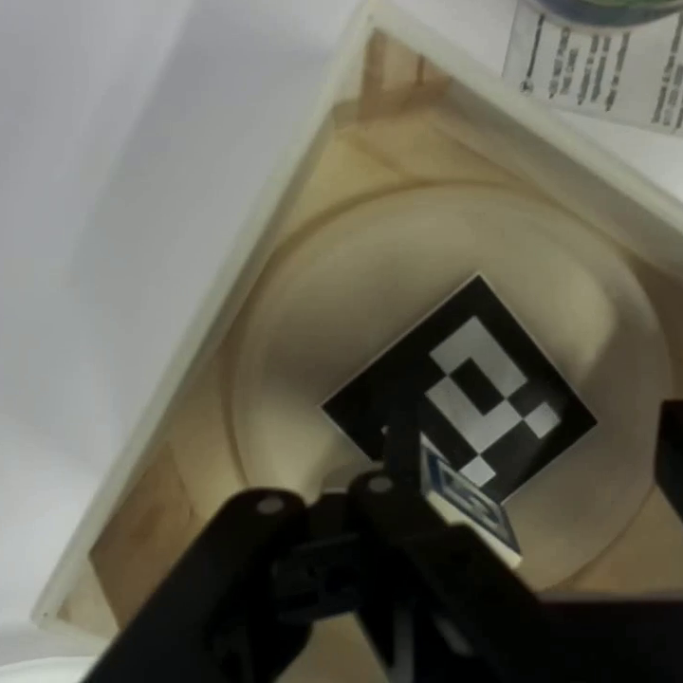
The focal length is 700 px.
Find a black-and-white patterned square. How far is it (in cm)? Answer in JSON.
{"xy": [504, 411], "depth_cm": 18.1}
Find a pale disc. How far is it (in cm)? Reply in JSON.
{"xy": [364, 273], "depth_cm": 17.1}
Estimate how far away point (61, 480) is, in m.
0.184
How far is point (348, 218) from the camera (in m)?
0.167
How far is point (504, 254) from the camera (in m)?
0.173
